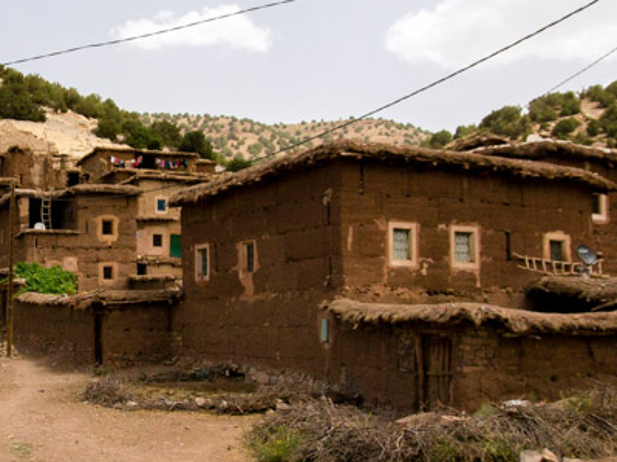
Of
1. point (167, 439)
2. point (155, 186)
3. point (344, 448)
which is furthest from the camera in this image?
point (155, 186)

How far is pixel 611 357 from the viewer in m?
16.3

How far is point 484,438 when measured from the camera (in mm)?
12246

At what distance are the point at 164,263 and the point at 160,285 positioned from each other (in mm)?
3470

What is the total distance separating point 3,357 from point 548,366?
19.3 m

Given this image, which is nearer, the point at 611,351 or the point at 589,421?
the point at 589,421

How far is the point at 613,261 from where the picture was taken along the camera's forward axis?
2814 centimetres

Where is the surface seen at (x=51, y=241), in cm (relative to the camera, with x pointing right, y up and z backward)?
(-1038, -44, -3408)

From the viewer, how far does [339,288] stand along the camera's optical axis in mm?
18346

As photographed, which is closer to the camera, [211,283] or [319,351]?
[319,351]

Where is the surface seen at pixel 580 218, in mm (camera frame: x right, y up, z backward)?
(6763, 304, -23074)

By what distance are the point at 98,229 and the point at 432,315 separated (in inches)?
905

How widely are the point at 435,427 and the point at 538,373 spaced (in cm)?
375

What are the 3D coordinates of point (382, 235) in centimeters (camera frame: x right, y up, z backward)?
(154, -10, -1893)

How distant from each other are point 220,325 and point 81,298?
518 centimetres

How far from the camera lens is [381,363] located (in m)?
16.7

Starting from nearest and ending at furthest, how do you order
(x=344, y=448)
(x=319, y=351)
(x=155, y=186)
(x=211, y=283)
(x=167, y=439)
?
(x=344, y=448) → (x=167, y=439) → (x=319, y=351) → (x=211, y=283) → (x=155, y=186)

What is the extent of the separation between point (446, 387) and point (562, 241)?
27.9 feet

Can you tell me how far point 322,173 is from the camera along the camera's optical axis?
19.2 metres

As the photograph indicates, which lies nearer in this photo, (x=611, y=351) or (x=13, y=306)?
(x=611, y=351)

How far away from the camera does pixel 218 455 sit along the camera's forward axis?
1440 centimetres

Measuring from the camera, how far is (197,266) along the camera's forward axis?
24508 millimetres

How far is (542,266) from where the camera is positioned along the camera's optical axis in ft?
71.6
